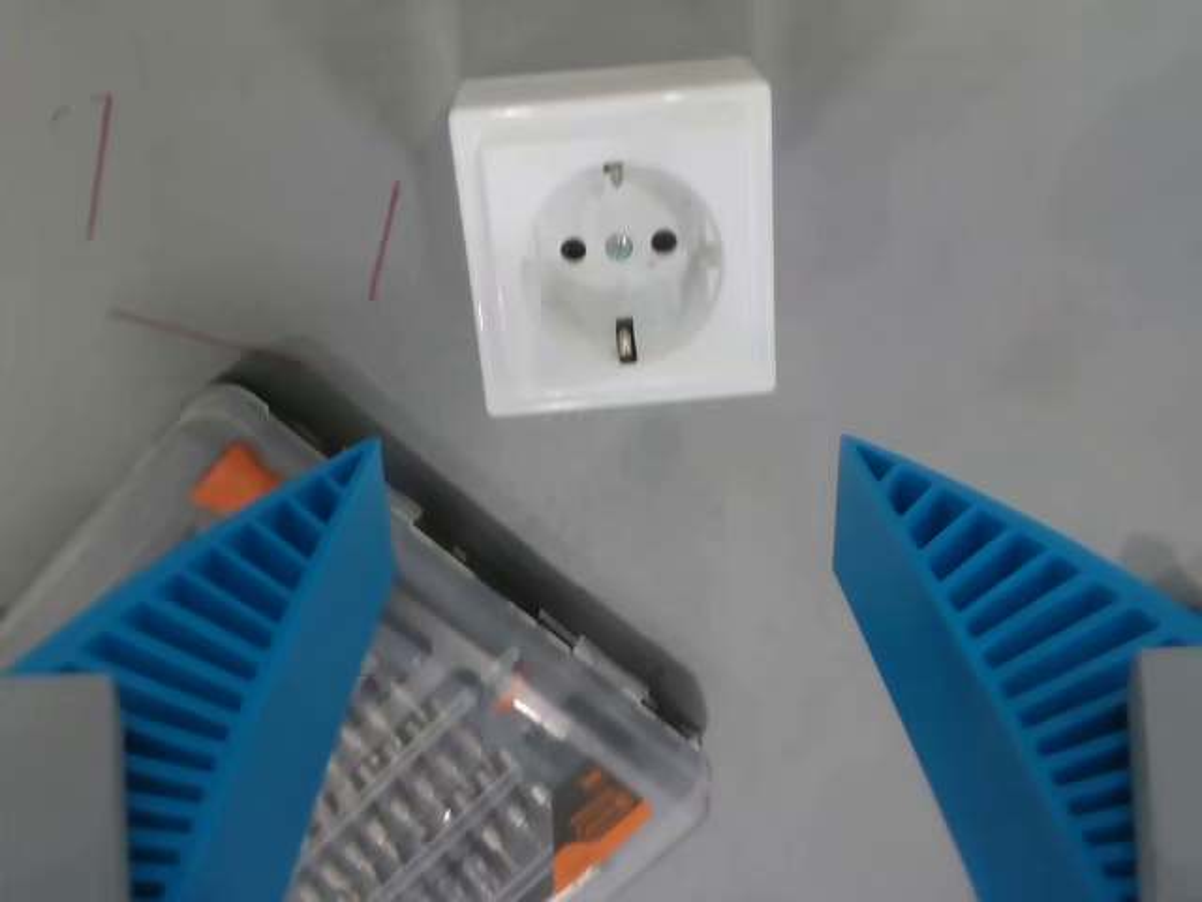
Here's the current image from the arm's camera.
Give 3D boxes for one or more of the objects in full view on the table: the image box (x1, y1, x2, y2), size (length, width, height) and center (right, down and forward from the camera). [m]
1. white power socket: [451, 60, 774, 415], [0.063, 0.059, 0.048], [0.003, -0.048, 0.243] m

